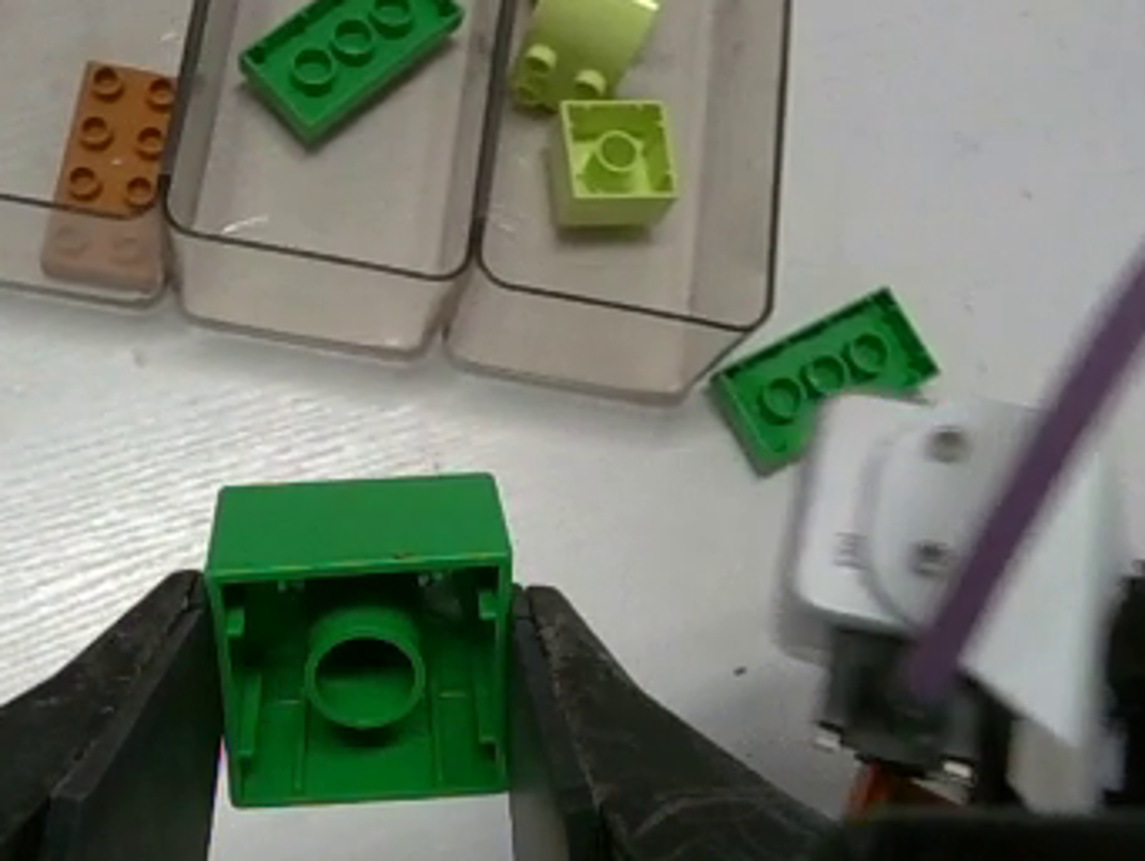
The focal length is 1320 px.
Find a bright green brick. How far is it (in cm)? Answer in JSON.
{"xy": [614, 175], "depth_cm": 38.6}
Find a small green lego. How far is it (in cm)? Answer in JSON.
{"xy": [865, 350], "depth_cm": 40.0}
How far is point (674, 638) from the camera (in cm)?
37.4
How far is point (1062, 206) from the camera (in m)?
0.430
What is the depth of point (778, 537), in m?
0.386
